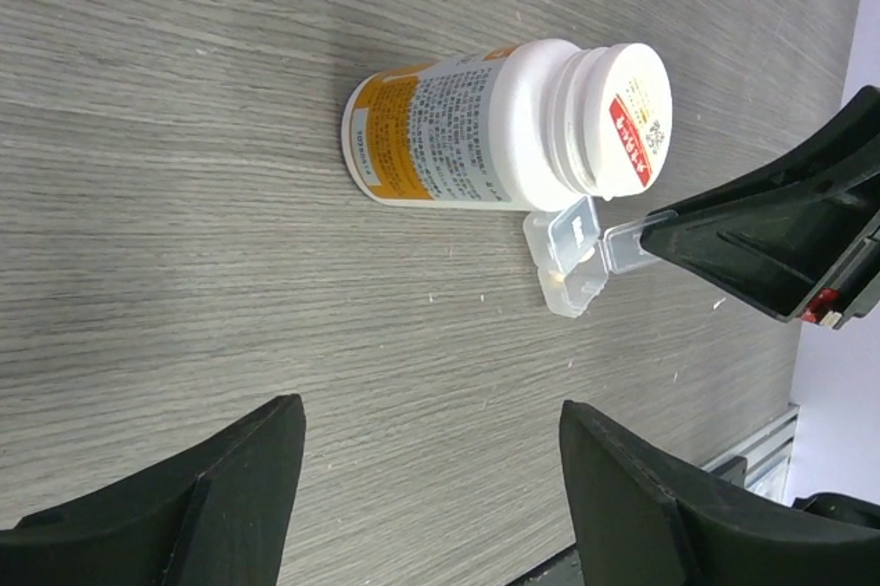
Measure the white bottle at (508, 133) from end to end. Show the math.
Real span ~ 10.9 cm
Edges: (349, 165), (671, 101)
Apparent span = sqrt((671 - 349)**2 + (165 - 101)**2) = 328 px
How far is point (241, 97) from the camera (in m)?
0.190
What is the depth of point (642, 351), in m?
0.424
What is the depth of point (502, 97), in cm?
16.5
